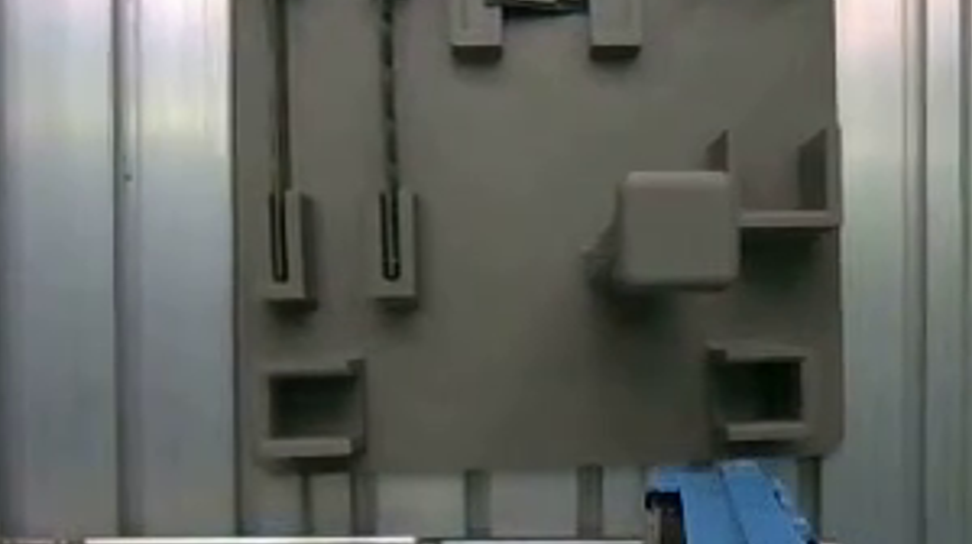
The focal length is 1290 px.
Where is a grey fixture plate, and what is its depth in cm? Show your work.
Pixel: (536, 137)
Opposite edges: (234, 186), (840, 186)
Size in the image = 840 − 234 = 606 px
True size ≈ 20.6 cm
Distance from the camera = focal length × true size / size in the image = 1290 × 20.6 / 606 = 43.9 cm
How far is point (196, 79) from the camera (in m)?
0.440
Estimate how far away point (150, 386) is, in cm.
44.1
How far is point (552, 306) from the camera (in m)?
0.448
